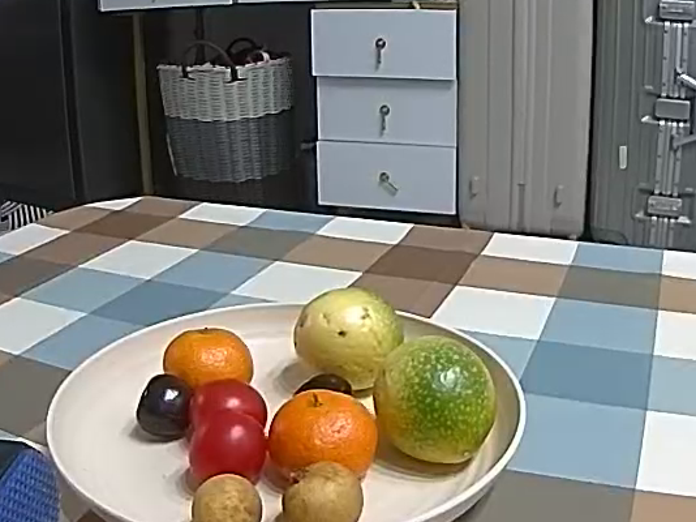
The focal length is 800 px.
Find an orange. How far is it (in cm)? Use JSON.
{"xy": [317, 423], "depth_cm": 29.5}
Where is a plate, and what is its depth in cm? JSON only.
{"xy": [128, 476], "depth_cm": 30.5}
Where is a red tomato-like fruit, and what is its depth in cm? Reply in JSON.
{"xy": [230, 441], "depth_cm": 29.0}
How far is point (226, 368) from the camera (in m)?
0.350
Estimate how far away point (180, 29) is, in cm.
241.3
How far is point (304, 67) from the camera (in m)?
2.092
